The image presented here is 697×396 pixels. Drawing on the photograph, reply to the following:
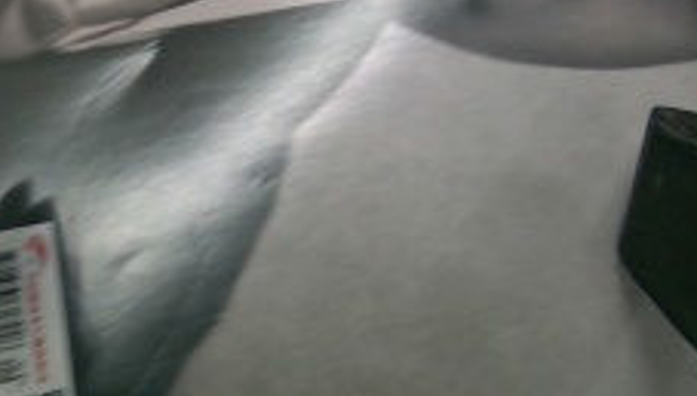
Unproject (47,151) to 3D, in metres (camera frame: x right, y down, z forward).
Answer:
(-0.043, -0.006, 0.091)

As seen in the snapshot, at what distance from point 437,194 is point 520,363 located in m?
0.024

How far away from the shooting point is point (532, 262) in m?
0.094

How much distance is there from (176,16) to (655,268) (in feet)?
0.243

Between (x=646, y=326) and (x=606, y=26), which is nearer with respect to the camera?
(x=646, y=326)

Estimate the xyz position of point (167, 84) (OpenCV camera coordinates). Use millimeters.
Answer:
(-27, -17, 95)

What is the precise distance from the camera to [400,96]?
9.7 centimetres

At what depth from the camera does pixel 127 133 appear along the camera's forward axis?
0.093m

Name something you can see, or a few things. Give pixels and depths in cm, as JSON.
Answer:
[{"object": "top magazine", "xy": [400, 231], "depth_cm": 9.4}]

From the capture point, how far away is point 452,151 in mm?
96

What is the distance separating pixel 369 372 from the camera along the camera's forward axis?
0.295 ft

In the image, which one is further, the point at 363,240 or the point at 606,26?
the point at 606,26

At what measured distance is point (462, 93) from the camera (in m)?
0.098

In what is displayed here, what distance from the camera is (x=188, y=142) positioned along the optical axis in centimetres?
9.3

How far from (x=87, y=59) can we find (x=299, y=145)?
0.035 meters

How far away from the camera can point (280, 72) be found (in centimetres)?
9.7

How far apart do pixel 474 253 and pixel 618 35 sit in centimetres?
5.0
